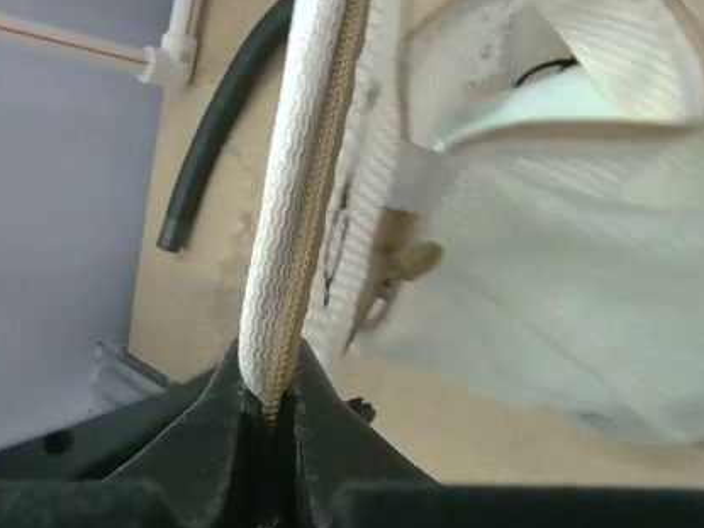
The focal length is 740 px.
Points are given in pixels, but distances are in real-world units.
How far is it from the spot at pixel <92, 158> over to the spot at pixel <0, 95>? ~109mm
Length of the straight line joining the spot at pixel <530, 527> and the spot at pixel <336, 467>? ~51mm
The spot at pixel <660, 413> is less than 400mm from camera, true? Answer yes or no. yes
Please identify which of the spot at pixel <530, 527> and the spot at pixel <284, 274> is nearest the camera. the spot at pixel <530, 527>
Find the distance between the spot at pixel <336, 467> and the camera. ~83mm
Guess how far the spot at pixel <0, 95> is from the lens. ~673mm
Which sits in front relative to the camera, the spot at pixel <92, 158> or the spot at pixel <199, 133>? the spot at pixel <199, 133>
